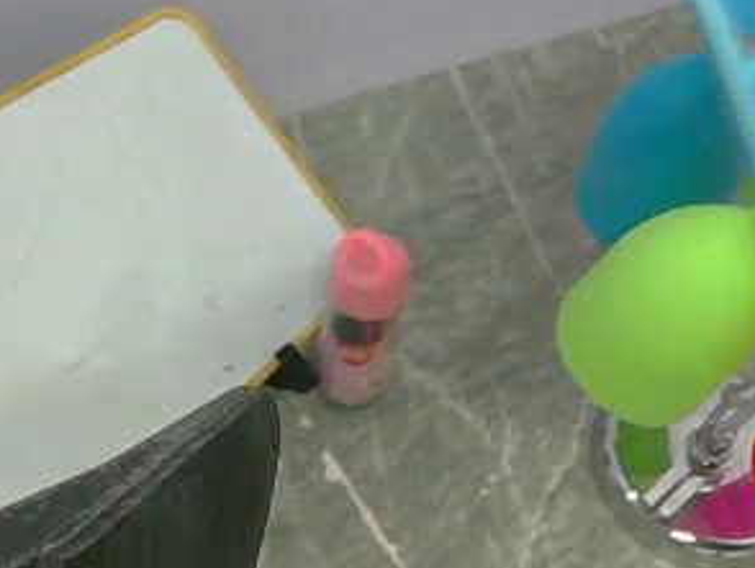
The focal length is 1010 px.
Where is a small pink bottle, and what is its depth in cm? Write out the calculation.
Location: (368, 281)
Opposite edges: (328, 312), (394, 323)
Span in the image = √((394 - 328)² + (323 - 312)²) = 67 px
Real span ≈ 3.7 cm
Depth = focal length · real span / span in the image = 1010 · 3.7 / 67 = 55.8 cm
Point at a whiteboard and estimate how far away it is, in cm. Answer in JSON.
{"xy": [14, 299], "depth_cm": 51.9}
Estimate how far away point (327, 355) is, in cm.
59.7
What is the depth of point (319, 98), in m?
0.79
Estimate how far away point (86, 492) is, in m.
0.10
